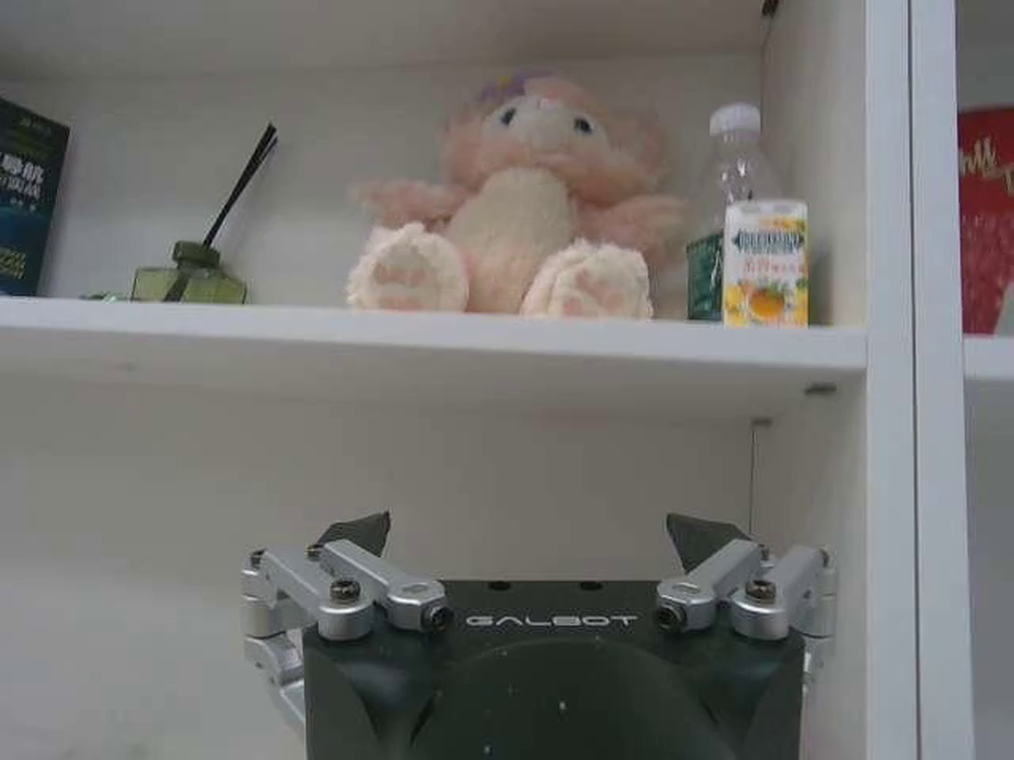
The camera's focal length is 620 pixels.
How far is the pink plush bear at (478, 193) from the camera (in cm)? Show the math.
True size ≈ 23.0 cm
Edges: (366, 189), (681, 202)
Size in pixels = √((681 − 366)² + (202 − 189)²) = 315 px
Depth = focal length × true size / size in pixels = 620 × 23.0 / 315 = 45.3 cm
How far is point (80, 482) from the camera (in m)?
0.595
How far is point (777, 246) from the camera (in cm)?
32.0
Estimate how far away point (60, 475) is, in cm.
60.1
